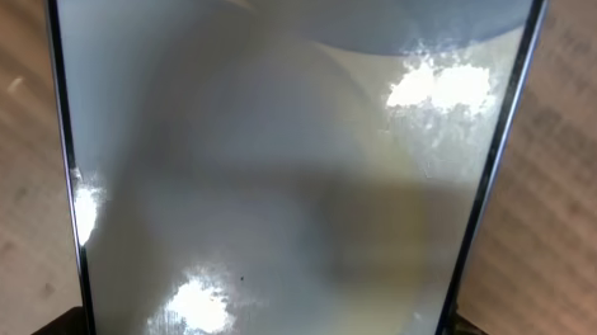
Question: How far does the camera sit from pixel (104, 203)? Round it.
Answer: 8 centimeters.

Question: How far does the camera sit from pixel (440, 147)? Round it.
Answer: 8 centimeters.

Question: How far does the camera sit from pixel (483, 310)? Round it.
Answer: 10 centimeters.

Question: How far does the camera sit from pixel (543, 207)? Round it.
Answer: 9 centimeters.

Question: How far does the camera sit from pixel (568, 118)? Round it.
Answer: 8 centimeters.

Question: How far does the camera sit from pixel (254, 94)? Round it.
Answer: 7 centimeters.

